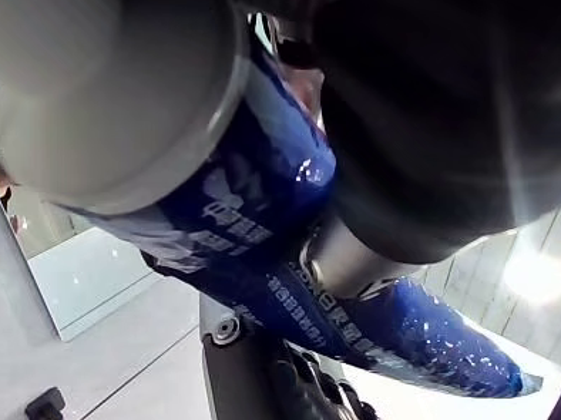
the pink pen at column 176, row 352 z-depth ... Can't see any pink pen
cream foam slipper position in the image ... No cream foam slipper in this image
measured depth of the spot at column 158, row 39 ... 62 millimetres
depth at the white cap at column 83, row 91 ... 65 millimetres
